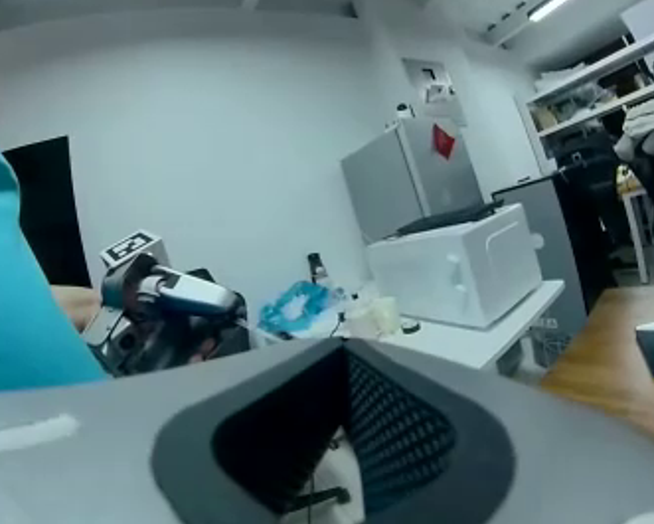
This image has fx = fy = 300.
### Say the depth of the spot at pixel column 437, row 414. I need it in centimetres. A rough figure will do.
The spot at pixel column 437, row 414 sits 7 centimetres from the camera.

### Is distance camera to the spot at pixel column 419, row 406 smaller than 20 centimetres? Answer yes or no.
yes

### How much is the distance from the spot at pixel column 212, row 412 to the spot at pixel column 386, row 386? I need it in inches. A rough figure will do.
Taking depth into account, the spot at pixel column 212, row 412 and the spot at pixel column 386, row 386 are 2 inches apart.

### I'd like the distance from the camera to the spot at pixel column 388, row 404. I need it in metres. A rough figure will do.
The camera is separated from the spot at pixel column 388, row 404 by 0.09 metres.

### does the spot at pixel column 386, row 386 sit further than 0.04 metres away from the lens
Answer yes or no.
yes

